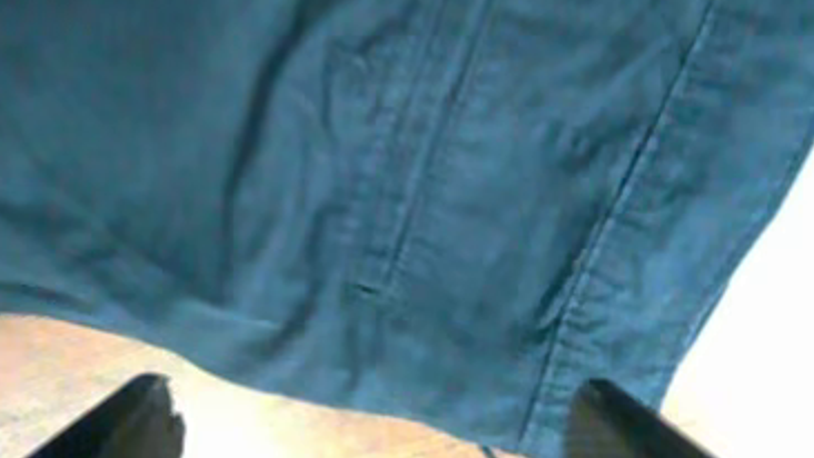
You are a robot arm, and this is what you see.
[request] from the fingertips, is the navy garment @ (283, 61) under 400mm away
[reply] yes
